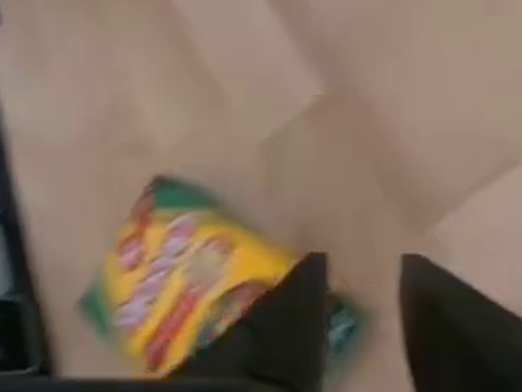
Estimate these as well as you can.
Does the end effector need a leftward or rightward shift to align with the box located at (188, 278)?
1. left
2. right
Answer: 1. left
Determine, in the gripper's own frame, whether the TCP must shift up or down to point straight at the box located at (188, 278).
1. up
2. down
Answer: 2. down
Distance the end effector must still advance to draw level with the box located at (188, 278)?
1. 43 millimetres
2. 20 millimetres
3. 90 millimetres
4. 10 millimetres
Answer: 3. 90 millimetres
